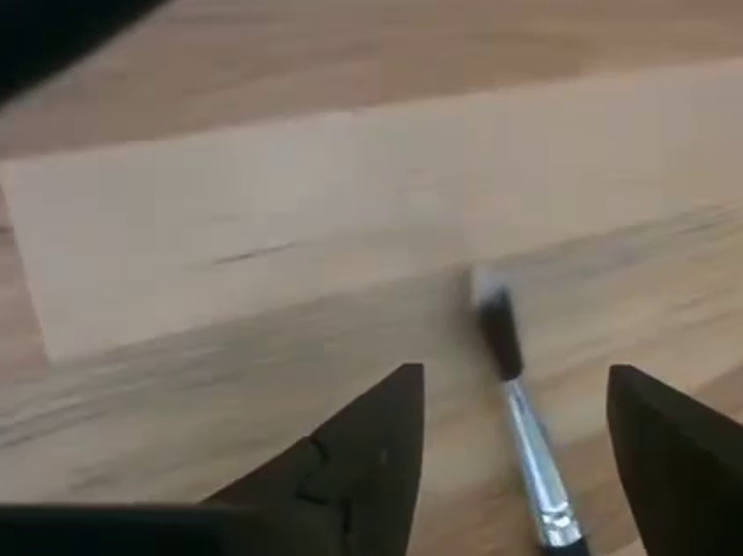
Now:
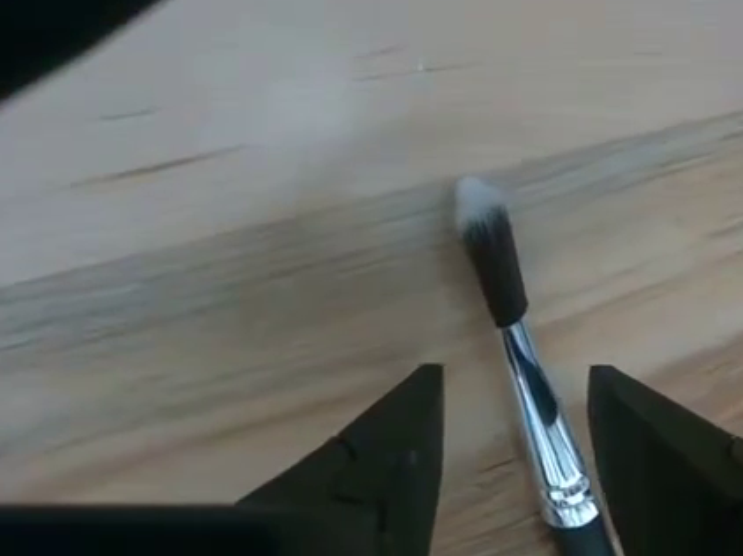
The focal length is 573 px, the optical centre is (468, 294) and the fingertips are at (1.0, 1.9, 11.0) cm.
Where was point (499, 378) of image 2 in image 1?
[499, 425]
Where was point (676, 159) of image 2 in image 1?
[641, 249]
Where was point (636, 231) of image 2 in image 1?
[610, 306]
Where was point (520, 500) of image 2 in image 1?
[515, 525]
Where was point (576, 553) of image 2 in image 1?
out of view
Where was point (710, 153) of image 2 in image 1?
[667, 245]
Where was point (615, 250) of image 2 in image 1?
[593, 321]
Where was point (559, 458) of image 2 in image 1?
[549, 488]
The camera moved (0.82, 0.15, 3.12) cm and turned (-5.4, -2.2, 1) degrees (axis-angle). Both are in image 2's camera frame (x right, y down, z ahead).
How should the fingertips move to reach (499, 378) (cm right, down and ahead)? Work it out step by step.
Match in image 1: (499, 425)
Lens distortion: small
Corrected for the turn = (499, 425) rotated by (5.4, 2.2, -1) degrees = (522, 369)
Shift in x = 522 − 499 = 23 px
Pixels from centre = 522 − 468 = 54 px
Depth = (focal length × move right − pixels from centre × move ahead) / shift = (573 × 0.82 − 54 × 3.12) / 23 = (469.86 − 168.48) / 23 = 301.38 / 23 = 13.1 cm
Right of the camera = (x − centre x) × depth / focal length = (499 − 468) × 13.1 / 573 = 0.7 cm
Down from the camera = (y − centre y) × depth / focal length = (378 − 294) × 13.1 / 573 = 1.9 cm
From the fingertips = (right, down, depth) − fingertips = (0.7, 1.9, 13.1) − (1.0, 1.9, 11.0) = (-0.3, 0.0, 2.1) cm
Between the fingers? no
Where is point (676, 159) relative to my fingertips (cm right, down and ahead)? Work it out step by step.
Match in image 1: (641, 249)
Lens distortion: small
Corrected for the turn = (641, 249) rotated by (5.4, 2.2, -1) degrees = (666, 190)
Shift in y = 190 − 159 = 31 px
Pixels from centre = 190 − 294 = -104 px
Depth = (focal length × move down − pixels from centre × move ahead) / shift = (573 × 0.15 − (-104) × 3.12) / 31 = (85.95 − (-324.48)) / 31 = 410.43 / 31 = 13.2 cm
Right of the camera = (x − centre x) × depth / focal length = (676 − 468) × 13.2 / 573 = 4.8 cm
Down from the camera = (y − centre y) × depth / focal length = (159 − 294) × 13.2 / 573 = -3.1 cm
From the fingertips = (right, down, depth) − fingertips = (4.8, -3.1, 13.2) − (1.0, 1.9, 11.0) = (3.8, -5.0, 2.2) cm
Between the fingers? no
